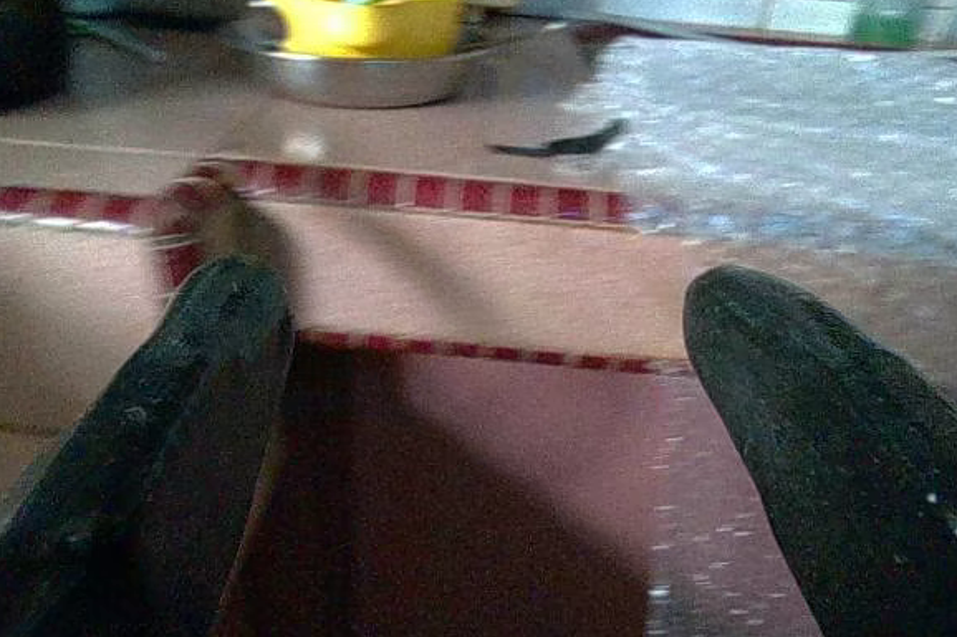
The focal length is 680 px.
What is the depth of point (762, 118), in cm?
30.6
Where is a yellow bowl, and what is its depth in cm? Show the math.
Position in the image: (414, 23)
Edges: (280, 13), (461, 13)
Size in pixels = 461 - 280 = 181 px
Actual size ≈ 10.0 cm
Distance = focal length · actual size / size in pixels = 680 · 10.0 / 181 = 37.6 cm
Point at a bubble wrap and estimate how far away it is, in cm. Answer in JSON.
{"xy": [818, 148], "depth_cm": 28.9}
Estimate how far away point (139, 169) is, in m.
0.279
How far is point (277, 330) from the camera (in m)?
0.091
